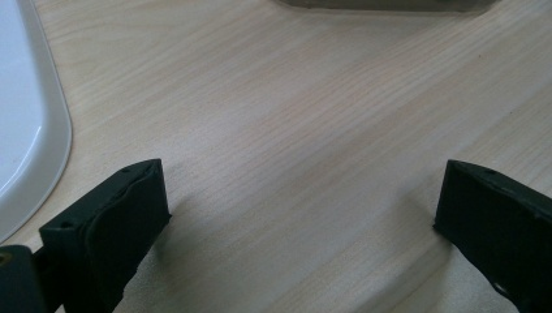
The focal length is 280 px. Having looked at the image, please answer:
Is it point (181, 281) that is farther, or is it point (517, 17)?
point (517, 17)

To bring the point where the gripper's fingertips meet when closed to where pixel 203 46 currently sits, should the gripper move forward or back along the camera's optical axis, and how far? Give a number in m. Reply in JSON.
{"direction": "forward", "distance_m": 0.023}

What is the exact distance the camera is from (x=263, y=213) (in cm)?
10.3

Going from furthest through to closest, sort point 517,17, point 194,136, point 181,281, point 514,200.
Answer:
1. point 517,17
2. point 194,136
3. point 181,281
4. point 514,200

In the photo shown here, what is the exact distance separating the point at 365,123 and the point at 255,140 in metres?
0.046

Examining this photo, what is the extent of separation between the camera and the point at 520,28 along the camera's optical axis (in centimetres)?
14.0

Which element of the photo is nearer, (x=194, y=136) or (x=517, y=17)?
(x=194, y=136)

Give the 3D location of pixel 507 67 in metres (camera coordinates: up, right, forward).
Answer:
(0.041, 0.107, 0.130)

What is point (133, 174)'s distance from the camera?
7.5 cm

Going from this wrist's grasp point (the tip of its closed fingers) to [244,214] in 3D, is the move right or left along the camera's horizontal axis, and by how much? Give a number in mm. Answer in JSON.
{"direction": "left", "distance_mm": 21}

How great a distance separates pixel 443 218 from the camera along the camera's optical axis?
0.090m

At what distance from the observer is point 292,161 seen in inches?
4.37

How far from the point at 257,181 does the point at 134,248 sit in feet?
0.160

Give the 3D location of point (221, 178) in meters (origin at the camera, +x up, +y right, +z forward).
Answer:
(-0.008, -0.021, 0.109)

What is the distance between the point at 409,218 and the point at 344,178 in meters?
0.027

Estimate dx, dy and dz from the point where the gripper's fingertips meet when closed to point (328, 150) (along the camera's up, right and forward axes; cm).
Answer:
(1.0, 1.1, -0.1)

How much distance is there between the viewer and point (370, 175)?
0.108 meters

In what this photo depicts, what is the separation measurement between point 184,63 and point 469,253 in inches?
5.17

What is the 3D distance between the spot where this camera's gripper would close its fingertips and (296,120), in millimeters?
23

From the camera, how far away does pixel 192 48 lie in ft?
0.448

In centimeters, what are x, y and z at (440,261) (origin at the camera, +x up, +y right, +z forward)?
(-3.5, 5.6, 9.5)

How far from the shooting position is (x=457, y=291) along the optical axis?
9.1 centimetres

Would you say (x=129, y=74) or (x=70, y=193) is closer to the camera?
(x=70, y=193)

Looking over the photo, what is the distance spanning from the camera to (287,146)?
0.114 meters

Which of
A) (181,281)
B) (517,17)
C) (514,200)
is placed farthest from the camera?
(517,17)

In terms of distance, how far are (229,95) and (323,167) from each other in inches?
2.04
